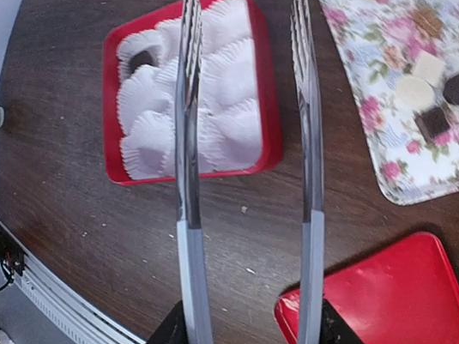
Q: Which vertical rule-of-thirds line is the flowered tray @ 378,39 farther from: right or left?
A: Left
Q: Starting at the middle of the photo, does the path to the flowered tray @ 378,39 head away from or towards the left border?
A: Away from
